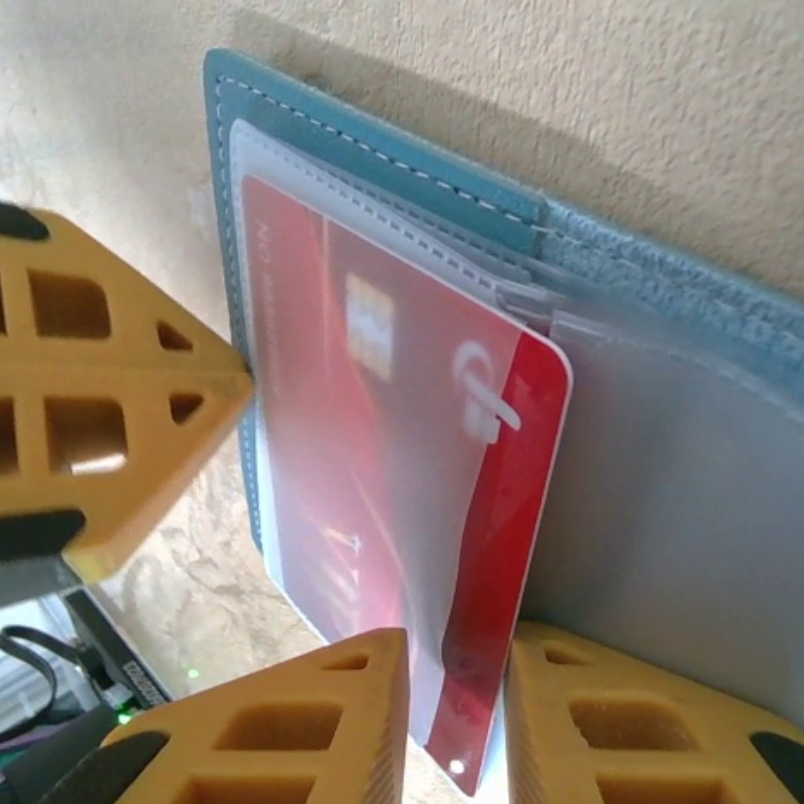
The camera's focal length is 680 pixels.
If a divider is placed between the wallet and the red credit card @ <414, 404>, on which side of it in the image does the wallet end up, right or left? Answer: right
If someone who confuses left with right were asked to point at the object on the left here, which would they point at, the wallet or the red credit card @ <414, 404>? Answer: the wallet
